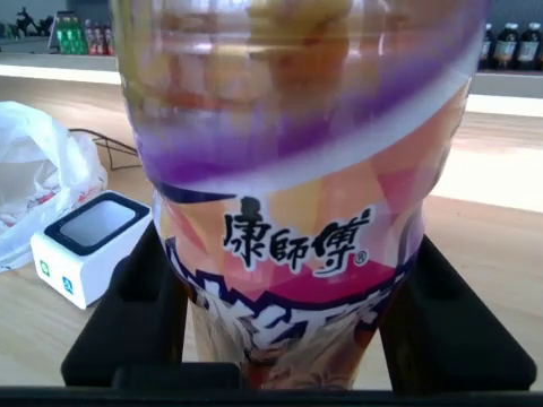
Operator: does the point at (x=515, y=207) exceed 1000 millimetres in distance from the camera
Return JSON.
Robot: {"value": false}
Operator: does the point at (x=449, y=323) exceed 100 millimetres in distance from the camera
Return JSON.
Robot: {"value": false}
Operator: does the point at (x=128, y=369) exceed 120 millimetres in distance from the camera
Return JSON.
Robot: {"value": false}
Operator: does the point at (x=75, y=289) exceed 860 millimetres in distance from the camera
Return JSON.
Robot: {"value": false}
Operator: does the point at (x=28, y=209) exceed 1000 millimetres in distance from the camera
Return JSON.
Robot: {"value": false}
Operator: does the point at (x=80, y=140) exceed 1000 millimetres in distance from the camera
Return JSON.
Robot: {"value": false}
